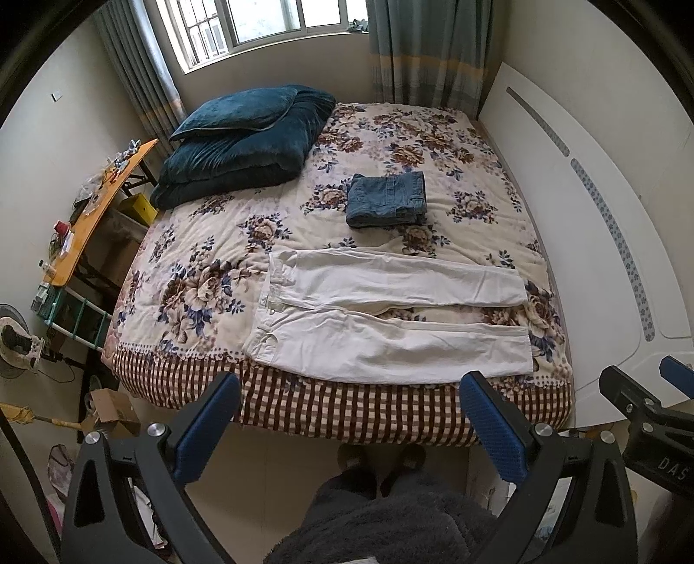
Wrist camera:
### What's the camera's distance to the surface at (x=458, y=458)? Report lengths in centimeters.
90 centimeters

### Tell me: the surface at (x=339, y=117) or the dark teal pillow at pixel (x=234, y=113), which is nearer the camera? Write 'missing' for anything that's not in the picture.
The dark teal pillow at pixel (x=234, y=113)

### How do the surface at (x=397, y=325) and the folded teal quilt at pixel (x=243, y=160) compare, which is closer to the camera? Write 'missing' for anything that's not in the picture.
The surface at (x=397, y=325)

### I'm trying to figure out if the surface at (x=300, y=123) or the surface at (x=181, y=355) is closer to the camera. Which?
The surface at (x=181, y=355)

